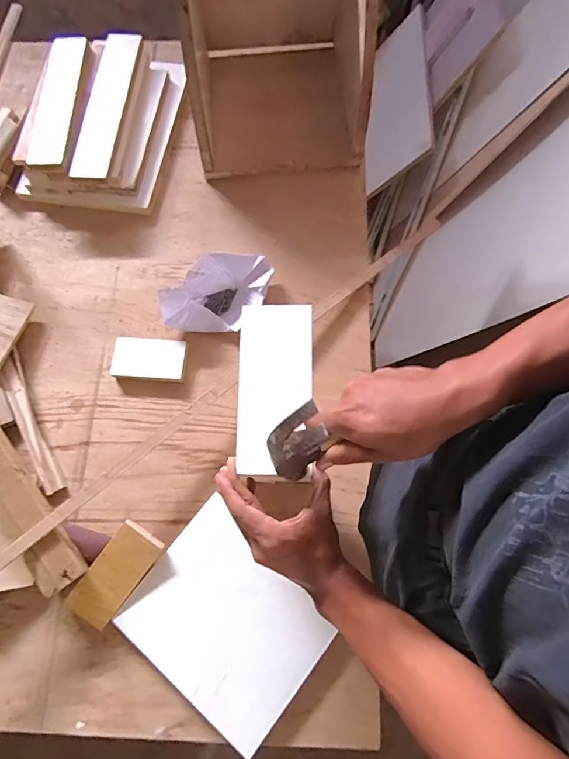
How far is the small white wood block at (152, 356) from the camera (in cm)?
68.7
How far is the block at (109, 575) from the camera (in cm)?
58.9
